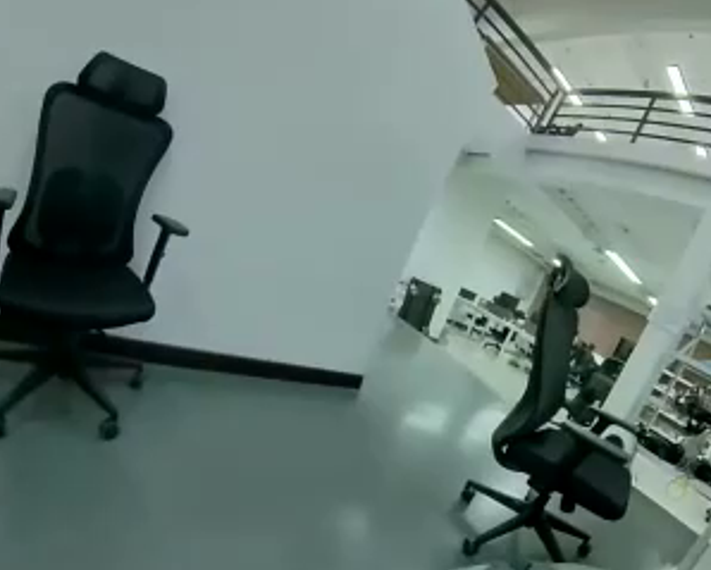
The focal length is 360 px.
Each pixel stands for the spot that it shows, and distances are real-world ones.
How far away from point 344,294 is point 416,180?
0.725 metres

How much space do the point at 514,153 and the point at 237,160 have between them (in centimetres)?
315.2

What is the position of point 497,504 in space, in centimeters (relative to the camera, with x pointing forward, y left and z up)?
(140.6, -61.3, -103.9)

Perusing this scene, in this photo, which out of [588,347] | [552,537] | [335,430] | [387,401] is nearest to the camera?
[552,537]

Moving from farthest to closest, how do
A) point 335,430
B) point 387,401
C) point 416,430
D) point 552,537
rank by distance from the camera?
point 387,401 → point 416,430 → point 335,430 → point 552,537

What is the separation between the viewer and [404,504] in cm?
127.3

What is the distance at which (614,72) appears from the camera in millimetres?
4434

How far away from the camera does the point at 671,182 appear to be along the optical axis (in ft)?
7.625

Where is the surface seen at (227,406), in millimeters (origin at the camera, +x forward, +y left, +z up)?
(1653, 596, -509)

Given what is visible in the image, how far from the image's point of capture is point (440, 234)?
4929 millimetres

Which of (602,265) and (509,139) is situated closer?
(509,139)

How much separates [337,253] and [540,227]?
3.865 m

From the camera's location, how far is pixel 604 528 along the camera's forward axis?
1.292 metres

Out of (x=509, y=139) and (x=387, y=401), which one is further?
(x=509, y=139)

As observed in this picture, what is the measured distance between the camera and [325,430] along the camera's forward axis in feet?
5.563

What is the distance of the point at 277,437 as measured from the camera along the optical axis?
152.9 cm

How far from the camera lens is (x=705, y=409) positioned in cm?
167.7

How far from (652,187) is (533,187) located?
176.0 centimetres

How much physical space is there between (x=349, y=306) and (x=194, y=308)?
78.6cm

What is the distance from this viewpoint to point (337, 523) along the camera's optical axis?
109.3cm

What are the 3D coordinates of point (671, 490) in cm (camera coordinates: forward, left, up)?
(198.0, -272.4, -176.2)

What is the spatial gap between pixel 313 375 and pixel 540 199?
3915 millimetres

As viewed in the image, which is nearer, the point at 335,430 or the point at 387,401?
the point at 335,430
